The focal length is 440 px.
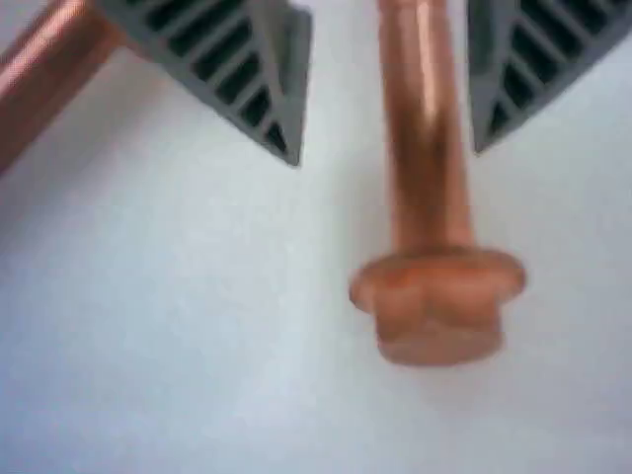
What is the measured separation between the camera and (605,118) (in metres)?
0.136

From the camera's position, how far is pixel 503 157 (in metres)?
0.140

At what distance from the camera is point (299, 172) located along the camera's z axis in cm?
14.1

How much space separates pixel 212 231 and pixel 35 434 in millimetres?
110

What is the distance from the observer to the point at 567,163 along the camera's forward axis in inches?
5.52

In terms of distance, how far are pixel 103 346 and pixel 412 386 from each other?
0.369 ft

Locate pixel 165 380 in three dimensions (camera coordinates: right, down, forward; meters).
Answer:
(-0.055, 0.052, 0.163)

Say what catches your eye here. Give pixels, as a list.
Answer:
- copper bolt (424,198)

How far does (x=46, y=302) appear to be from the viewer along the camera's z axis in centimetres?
15.4

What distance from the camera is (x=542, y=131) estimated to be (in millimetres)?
138

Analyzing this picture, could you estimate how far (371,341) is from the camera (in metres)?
0.160

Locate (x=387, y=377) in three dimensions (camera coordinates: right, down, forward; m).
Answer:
(0.026, 0.051, 0.164)

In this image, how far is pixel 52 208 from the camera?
14.4cm

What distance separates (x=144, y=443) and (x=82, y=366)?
38 millimetres

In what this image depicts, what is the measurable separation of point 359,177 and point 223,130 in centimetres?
4.5
